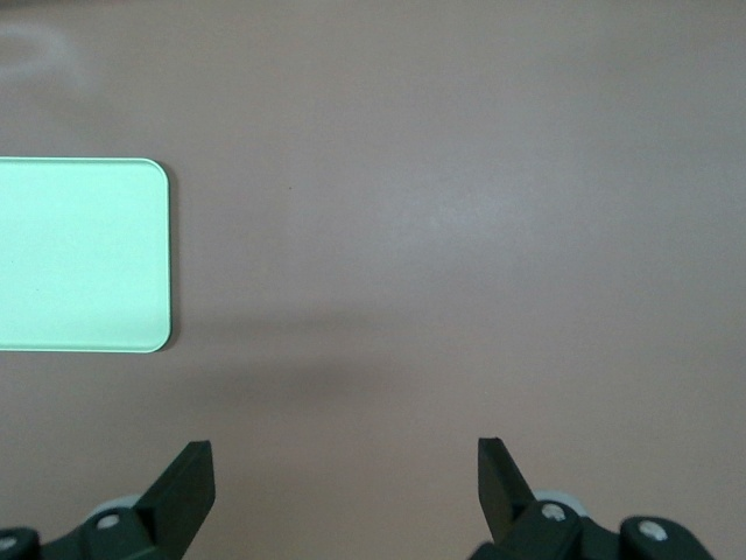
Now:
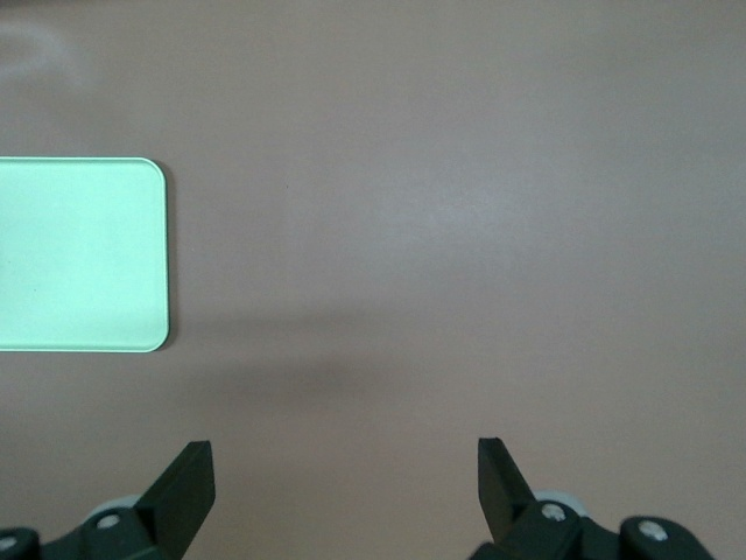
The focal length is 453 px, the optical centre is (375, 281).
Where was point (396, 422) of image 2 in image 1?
[397, 423]
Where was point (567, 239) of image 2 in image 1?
[567, 242]
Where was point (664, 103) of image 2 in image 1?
[665, 107]
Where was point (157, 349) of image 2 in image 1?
[159, 350]
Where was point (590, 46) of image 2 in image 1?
[591, 50]
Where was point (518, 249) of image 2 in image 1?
[519, 251]
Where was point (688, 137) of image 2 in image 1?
[688, 140]
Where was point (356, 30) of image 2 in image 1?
[359, 33]
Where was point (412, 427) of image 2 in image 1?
[413, 428]
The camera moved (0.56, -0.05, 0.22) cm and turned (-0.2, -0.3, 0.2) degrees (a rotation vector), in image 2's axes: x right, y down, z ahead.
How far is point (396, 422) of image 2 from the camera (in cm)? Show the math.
Match in image 1: (397, 423)
Lens distortion: small
Without the rotation = (397, 423) rotated by (0.2, 0.3, -0.2) degrees = (400, 421)
Disparity in x = 400 − 396 = 4 px, too small to triangulate
Depth by eye ≈ 62.6 cm
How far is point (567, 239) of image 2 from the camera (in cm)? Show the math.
Match in image 1: (567, 242)
Lens distortion: small
Without the rotation = (567, 242) rotated by (0.2, 0.3, -0.2) degrees = (570, 240)
Disparity in x = 570 − 567 = 3 px, too small to triangulate
Depth by eye ≈ 60.7 cm
